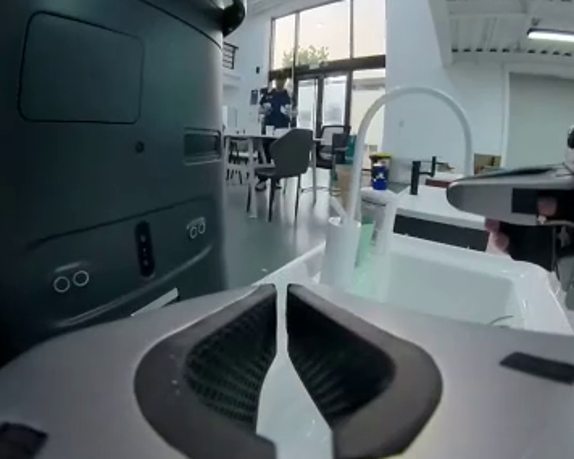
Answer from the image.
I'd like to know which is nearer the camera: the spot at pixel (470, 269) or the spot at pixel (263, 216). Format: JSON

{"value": "spot at pixel (470, 269)"}

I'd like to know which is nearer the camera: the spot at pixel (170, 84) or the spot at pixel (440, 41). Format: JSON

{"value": "spot at pixel (170, 84)"}

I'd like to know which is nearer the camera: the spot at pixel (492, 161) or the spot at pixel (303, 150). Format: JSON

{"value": "spot at pixel (303, 150)"}

